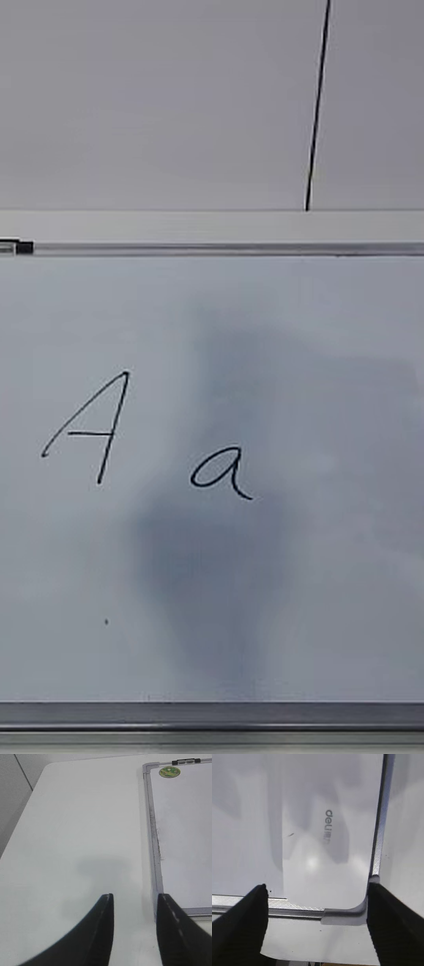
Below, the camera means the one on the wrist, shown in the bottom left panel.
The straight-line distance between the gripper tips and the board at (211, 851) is 32 cm.
